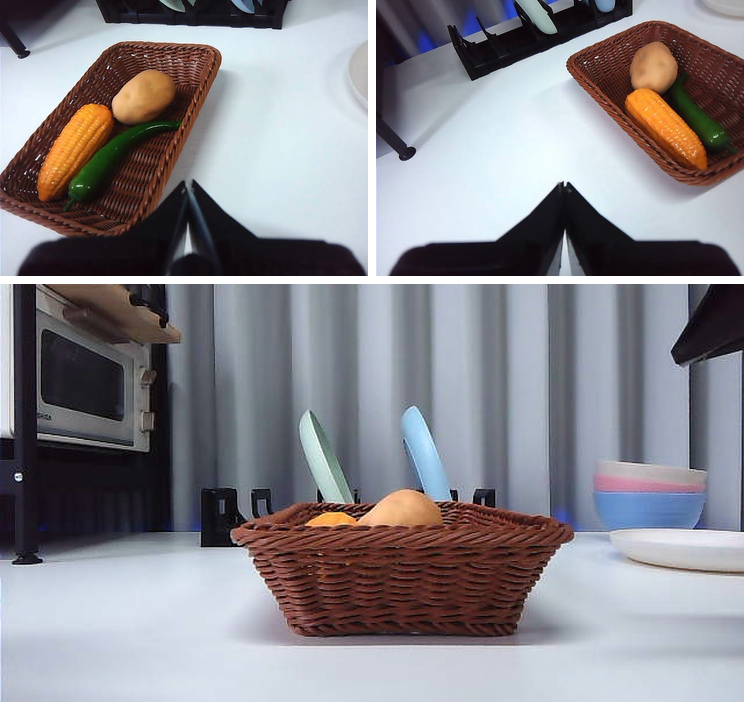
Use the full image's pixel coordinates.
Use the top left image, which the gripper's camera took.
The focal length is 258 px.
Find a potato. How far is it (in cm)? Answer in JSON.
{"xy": [144, 95], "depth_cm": 32.6}
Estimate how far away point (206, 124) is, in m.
0.38
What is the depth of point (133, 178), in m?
0.32
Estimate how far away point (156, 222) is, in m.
0.09
